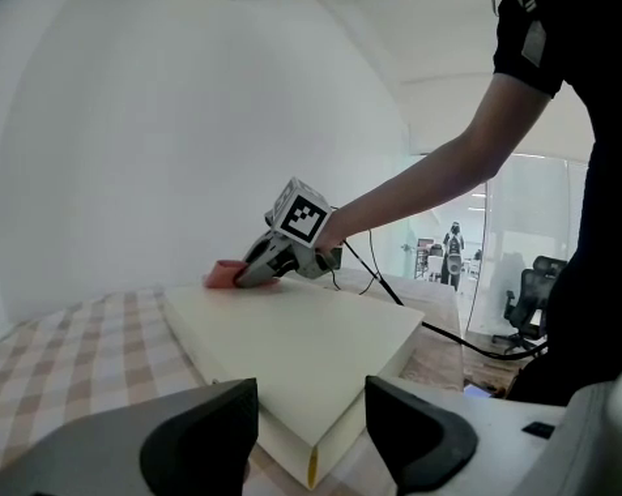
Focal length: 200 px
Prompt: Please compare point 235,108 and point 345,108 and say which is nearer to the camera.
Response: Point 235,108

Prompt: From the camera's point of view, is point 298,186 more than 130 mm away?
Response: Yes

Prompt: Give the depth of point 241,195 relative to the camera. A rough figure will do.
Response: About 659 mm

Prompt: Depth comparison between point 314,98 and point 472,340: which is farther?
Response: Point 472,340

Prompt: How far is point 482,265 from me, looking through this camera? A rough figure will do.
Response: About 1970 mm

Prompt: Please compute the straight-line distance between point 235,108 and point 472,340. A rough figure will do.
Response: About 2829 mm

